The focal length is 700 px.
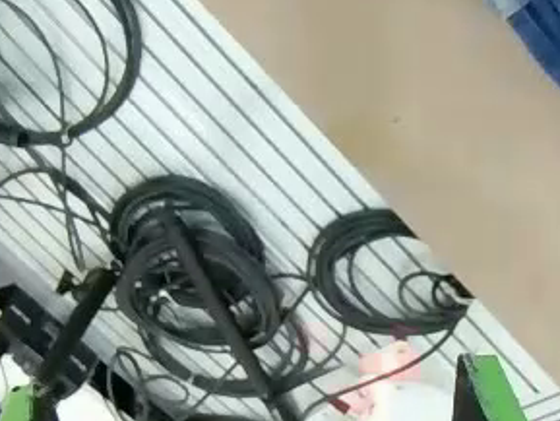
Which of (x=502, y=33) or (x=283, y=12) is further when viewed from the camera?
(x=283, y=12)

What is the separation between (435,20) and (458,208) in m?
0.143

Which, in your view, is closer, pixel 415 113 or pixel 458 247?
pixel 415 113

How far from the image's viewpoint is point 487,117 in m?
0.469

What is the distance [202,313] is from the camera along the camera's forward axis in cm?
76.9

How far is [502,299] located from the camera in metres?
0.535

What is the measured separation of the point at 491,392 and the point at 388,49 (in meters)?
0.376

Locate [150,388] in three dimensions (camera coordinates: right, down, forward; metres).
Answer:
(-0.169, 0.224, 0.866)

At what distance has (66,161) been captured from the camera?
76.7 cm

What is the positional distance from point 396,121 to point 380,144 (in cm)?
2.1

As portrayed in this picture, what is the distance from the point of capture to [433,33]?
0.453 m

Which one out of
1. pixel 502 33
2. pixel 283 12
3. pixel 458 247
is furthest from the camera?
pixel 458 247

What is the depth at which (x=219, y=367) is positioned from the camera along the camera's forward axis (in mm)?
812

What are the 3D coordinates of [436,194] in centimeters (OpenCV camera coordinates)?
(11.5, -1.1, 50.8)

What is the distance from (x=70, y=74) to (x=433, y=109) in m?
0.408

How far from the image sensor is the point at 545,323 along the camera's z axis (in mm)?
534

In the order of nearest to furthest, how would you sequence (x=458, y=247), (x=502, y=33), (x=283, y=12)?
(x=502, y=33) < (x=283, y=12) < (x=458, y=247)

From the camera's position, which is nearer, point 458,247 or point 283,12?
point 283,12

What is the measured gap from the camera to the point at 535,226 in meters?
0.497

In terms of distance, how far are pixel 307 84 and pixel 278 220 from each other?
0.252 meters

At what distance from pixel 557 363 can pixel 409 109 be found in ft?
0.834

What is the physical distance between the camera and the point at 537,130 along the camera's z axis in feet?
1.517

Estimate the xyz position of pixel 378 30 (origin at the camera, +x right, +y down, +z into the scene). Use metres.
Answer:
(0.065, -0.122, 0.463)
